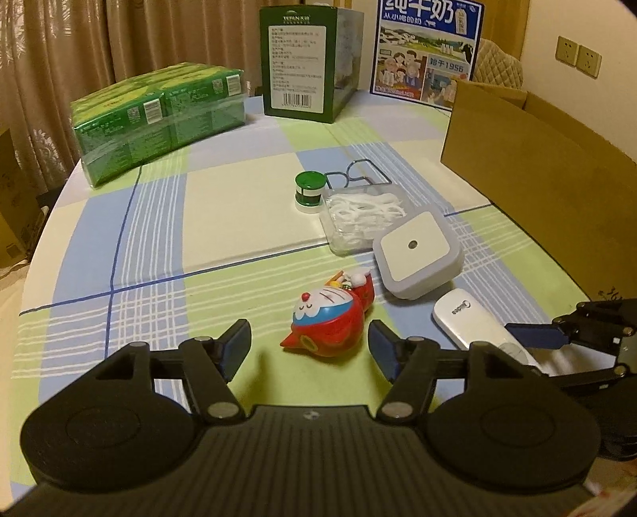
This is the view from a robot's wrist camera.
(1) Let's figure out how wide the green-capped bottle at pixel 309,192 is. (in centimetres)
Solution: About 2.5 centimetres.
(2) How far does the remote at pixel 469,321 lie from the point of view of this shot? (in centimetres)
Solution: About 19.2 centimetres.
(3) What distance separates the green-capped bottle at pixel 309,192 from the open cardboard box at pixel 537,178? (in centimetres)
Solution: About 25.2 centimetres.
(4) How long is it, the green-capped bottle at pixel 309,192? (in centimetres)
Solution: About 4.2 centimetres.
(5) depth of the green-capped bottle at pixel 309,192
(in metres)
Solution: About 0.277 metres.
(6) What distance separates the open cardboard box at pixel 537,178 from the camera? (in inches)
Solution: About 9.7 inches.
